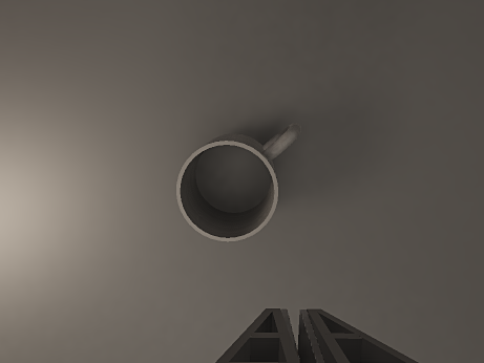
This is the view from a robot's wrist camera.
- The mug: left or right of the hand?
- Left
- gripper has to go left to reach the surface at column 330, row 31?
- No
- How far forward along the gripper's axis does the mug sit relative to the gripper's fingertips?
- 34.1 cm
